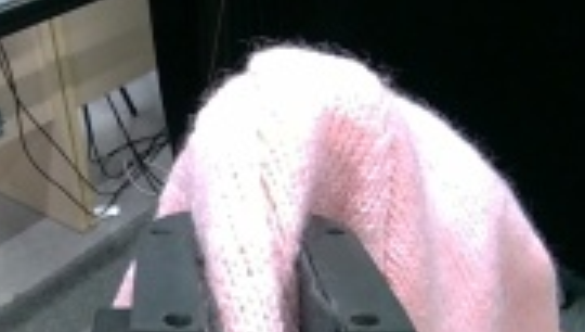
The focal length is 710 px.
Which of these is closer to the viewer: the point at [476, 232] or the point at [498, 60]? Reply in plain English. Of the two, the point at [476, 232] and the point at [498, 60], the one nearest the camera is the point at [476, 232].
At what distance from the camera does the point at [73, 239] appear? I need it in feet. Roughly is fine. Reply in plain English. The camera is separated from the point at [73, 239] by 6 ft.
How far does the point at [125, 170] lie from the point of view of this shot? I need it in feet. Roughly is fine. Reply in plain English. The distance from the camera to the point at [125, 170] comes out to 6 ft.
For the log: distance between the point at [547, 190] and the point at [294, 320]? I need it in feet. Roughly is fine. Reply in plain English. From the point at [547, 190] to the point at [294, 320] it is 5 ft.
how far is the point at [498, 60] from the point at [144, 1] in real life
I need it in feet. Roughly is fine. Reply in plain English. The distance separating the point at [144, 1] and the point at [498, 60] is roughly 3 ft.
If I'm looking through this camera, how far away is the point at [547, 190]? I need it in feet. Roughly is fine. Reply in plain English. Relative to the camera, the point at [547, 190] sits at a depth of 5 ft.
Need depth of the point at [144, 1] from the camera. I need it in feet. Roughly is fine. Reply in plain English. The photo places the point at [144, 1] at a depth of 6 ft.
